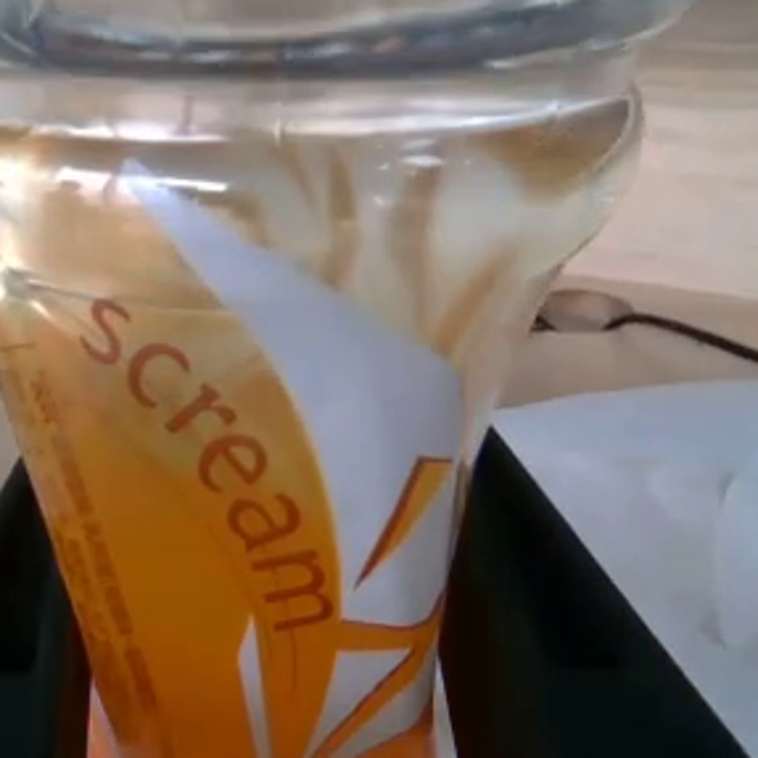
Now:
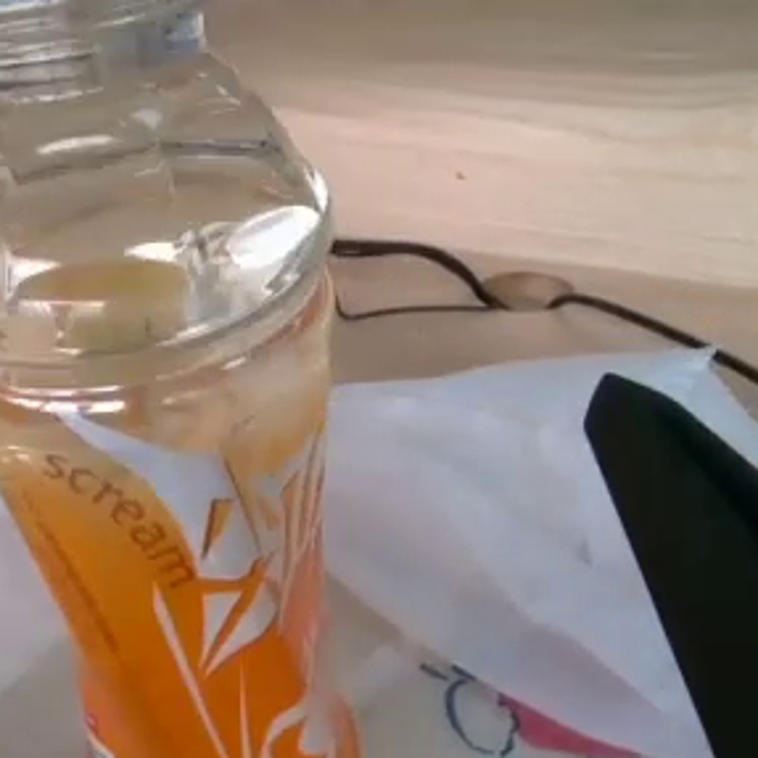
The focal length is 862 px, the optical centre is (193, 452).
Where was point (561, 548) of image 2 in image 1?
[685, 621]
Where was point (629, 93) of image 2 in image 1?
[701, 90]
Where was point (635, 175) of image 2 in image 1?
[703, 183]
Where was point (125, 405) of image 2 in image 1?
moved
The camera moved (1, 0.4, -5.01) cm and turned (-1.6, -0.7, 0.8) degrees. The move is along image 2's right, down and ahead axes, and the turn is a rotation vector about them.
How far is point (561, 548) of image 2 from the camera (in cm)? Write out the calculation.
Match in image 1: (685, 621)
Lens distortion: small
With the camera's turn undone = (685, 621) rotated by (1.6, 0.7, -0.8) degrees = (699, 590)
Disparity in x = 699 − 561 = 138 px
Pixels from centre = 699 − 193 = 506 px
Depth = (focal length × move right − pixels from centre × move ahead) ÷ disparity = (862 × 1 − 506 × (-5.01)) ÷ 138 = (862 − (-2535.06)) ÷ 138 = 3397.06 ÷ 138 = 24.6 cm
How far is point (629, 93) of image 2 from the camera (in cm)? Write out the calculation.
Match in image 1: (701, 90)
Lens distortion: too large to triangulate
Depth ≈ 39.3 cm
